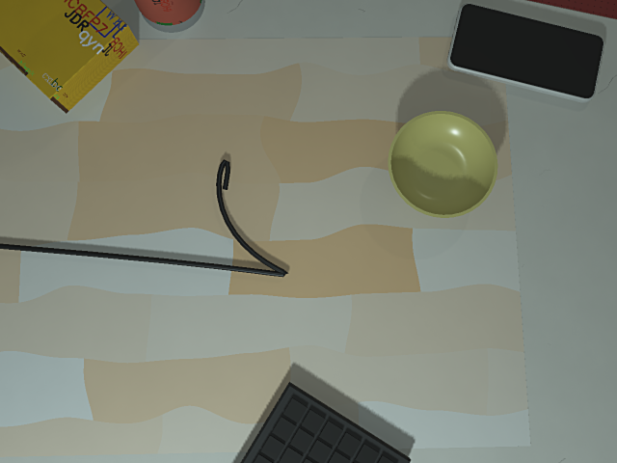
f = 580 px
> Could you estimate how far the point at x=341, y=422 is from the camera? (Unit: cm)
52.8
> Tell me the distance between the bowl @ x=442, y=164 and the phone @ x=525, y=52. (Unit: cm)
14.5
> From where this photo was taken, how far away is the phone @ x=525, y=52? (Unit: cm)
59.0
